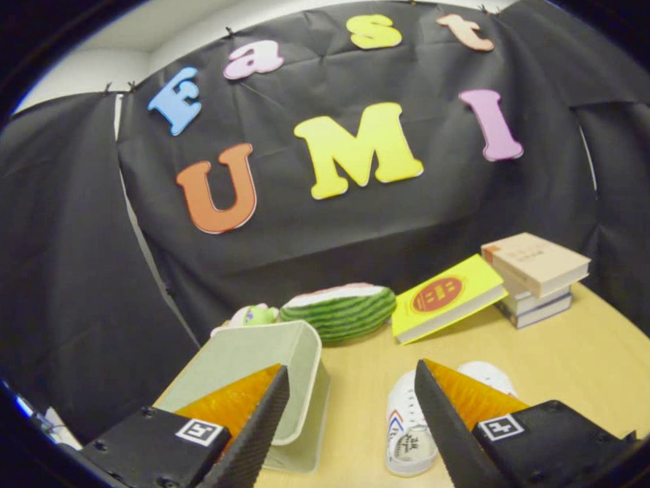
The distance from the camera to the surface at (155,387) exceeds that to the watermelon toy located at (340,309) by 160 millimetres.
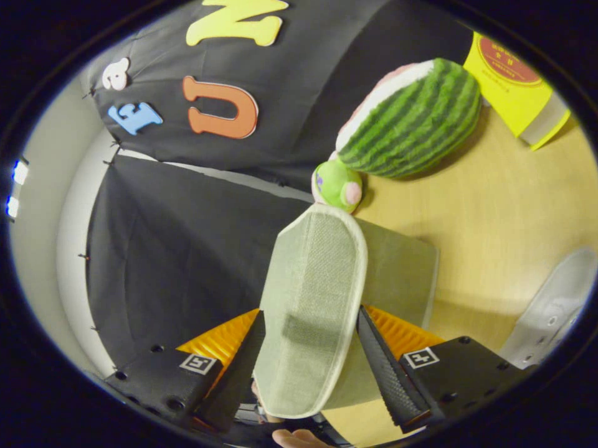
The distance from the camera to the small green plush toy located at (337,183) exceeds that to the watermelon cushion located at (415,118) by 251 millimetres.
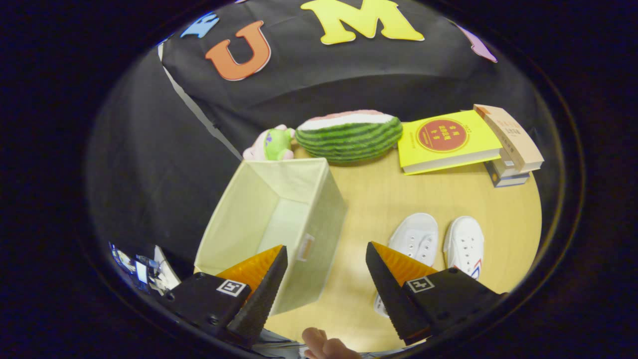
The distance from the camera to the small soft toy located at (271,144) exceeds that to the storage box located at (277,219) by 77 millimetres.
